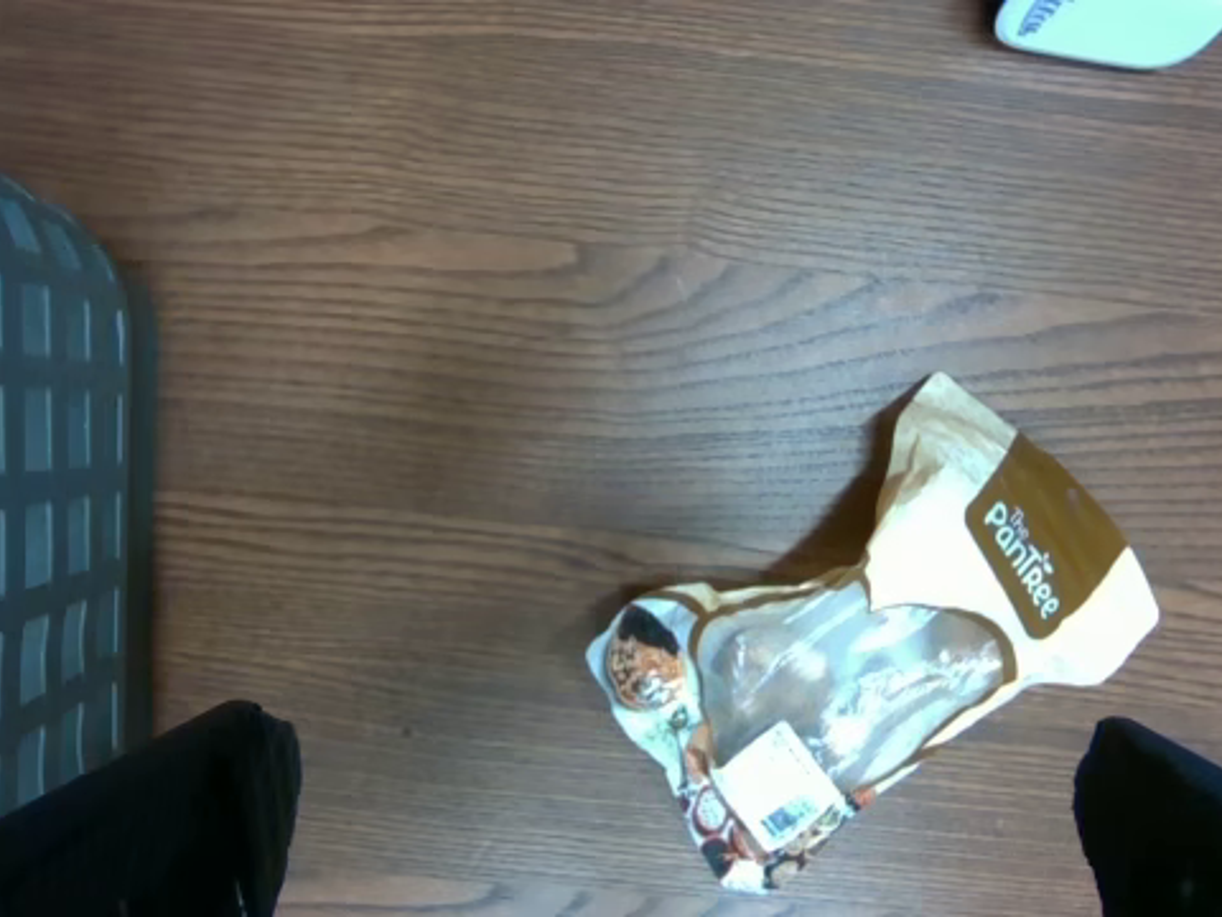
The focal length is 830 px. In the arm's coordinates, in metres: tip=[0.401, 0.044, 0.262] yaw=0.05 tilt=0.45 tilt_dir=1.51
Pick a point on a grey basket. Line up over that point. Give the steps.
Grey basket: pixel (6, 469)
Spot straight below the gripper: (644, 531)
Error right in the image ≈ -0.188 m
Error up in the image ≈ 0.027 m
Image right, in the arm's axes = (cos(yaw), sin(yaw)) = (cos(0.05), sin(0.05)) = (0.999, 0.050)
Image up, in the arm's axes = (-sin(yaw), cos(yaw)) = (-0.050, 0.999)
Move = error right × image right + error up × image up = -0.188 × (0.999, 0.050) + 0.027 × (-0.050, 0.999) = (-0.189, 0.018) m
New position = tip + move = (0.401, 0.044) + (-0.189, 0.018) = (0.212, 0.062) m
Distance to move = √((-0.189)² + 0.018²) = 0.190 m
Lined up already (within 0.02 m)? 0.190 ≥ 0.02, so no
